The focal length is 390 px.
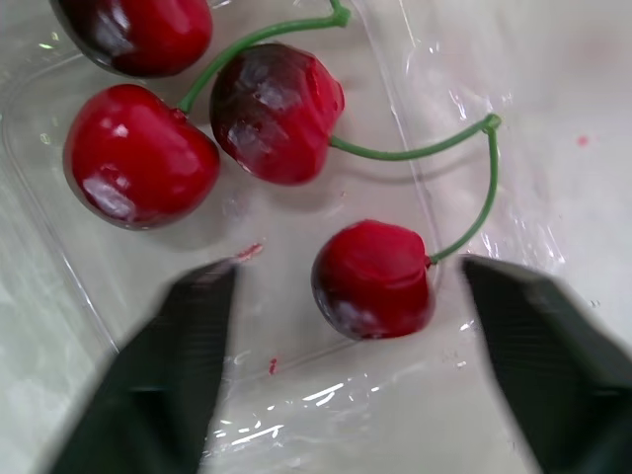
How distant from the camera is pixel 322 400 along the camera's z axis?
0.390 feet

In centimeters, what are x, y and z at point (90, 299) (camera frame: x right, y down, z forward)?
(-6.3, 1.7, 10.7)

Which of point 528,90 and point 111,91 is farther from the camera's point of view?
point 528,90

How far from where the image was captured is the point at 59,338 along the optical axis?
0.357 ft

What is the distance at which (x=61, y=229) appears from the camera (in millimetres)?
102

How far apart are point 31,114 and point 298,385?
0.102 m

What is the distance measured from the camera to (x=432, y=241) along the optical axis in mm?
111

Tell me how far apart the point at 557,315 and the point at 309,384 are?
0.240 feet

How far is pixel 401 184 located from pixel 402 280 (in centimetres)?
3.0

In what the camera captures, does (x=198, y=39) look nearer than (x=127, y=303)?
Yes

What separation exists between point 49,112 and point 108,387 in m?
0.071

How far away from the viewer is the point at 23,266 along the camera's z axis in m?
0.104

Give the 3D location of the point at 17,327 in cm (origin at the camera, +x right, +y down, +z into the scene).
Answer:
(-8.3, 2.5, 10.7)

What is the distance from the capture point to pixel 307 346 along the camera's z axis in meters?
0.115

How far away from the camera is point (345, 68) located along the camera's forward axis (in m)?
0.099

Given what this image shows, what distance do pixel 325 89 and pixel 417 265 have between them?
46mm

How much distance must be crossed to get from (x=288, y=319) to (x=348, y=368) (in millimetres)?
24

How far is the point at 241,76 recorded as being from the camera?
3.31 inches

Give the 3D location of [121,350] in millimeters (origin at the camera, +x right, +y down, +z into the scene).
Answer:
(-36, 20, 71)

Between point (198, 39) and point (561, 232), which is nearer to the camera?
point (198, 39)

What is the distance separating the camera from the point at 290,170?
0.091 metres
